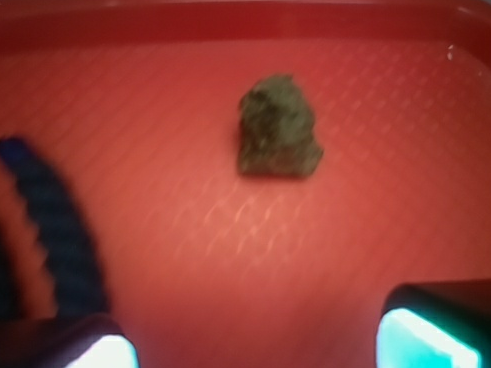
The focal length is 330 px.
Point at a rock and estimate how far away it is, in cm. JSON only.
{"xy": [277, 130], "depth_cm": 10.6}
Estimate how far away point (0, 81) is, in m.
0.13
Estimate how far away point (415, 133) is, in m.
0.14
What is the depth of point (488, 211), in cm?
14.1
